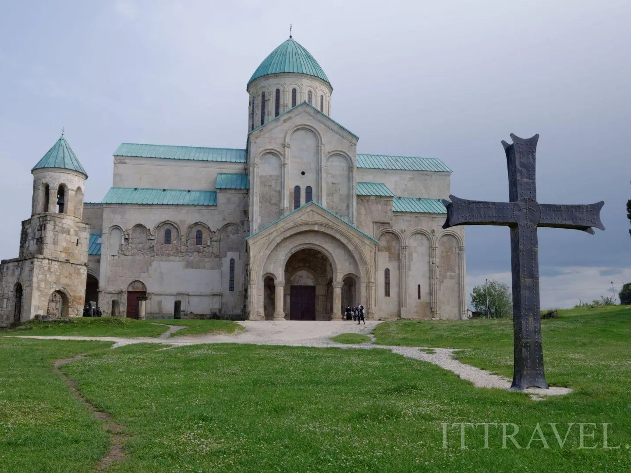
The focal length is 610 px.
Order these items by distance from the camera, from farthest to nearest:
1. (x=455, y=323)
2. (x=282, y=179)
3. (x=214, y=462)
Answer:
(x=282, y=179), (x=455, y=323), (x=214, y=462)

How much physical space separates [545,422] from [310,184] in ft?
98.5

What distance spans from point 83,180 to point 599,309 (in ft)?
98.9

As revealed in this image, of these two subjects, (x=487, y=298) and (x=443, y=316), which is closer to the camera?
(x=443, y=316)

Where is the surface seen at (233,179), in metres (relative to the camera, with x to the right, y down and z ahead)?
(-5.47, -3.81, 40.29)

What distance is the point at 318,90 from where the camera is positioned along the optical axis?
137 ft

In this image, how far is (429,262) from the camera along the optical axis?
3957 centimetres

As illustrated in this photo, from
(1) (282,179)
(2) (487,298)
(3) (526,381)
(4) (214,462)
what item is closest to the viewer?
(4) (214,462)

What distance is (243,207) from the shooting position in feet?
127

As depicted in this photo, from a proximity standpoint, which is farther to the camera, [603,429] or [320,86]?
[320,86]

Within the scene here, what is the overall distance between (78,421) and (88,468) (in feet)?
7.32

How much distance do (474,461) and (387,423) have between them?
5.79ft

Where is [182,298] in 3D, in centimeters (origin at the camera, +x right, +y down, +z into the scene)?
(-830, 387, 3771)

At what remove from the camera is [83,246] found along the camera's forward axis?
33441 millimetres

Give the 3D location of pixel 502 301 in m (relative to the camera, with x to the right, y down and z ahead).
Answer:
(21.64, 7.57, 70.51)

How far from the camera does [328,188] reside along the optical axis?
37.7 metres

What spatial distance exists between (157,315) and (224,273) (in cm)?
484

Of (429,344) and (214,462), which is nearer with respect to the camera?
(214,462)

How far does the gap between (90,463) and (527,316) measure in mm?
8171

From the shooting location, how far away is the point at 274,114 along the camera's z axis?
41.0m

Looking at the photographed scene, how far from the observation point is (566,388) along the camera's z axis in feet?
36.3

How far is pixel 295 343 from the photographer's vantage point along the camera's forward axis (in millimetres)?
23162

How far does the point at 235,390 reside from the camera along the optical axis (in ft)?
35.9
